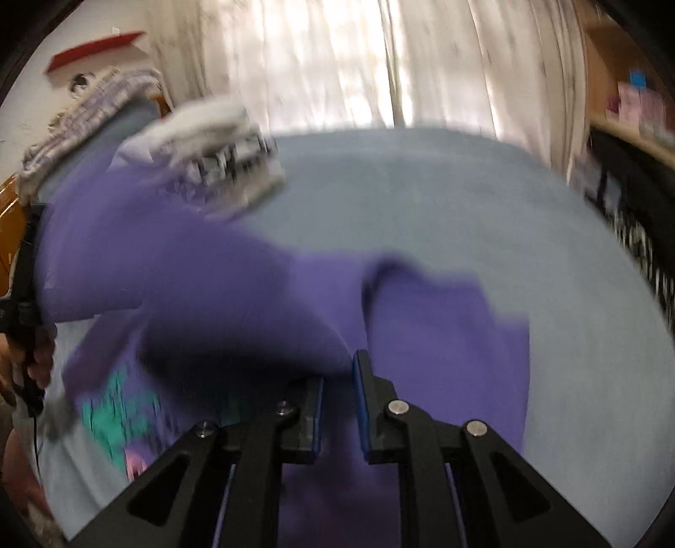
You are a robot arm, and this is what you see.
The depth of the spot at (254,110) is 111 cm.
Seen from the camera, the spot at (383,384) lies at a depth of 9 cm.
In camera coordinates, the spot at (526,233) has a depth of 31 cm.
